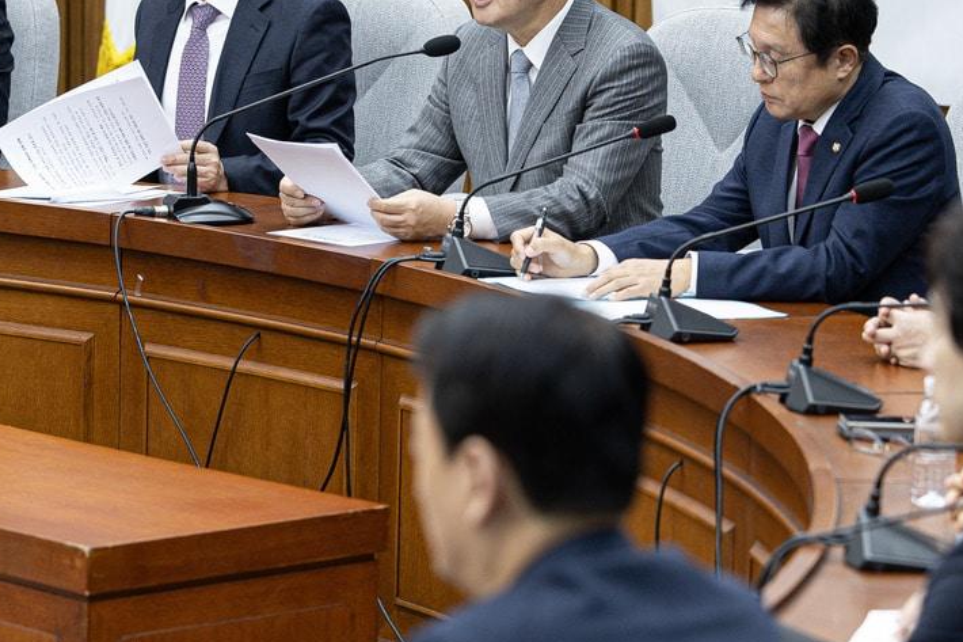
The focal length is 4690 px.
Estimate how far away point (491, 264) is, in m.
7.258
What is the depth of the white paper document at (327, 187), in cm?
777.3
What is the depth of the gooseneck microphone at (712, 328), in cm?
634.0
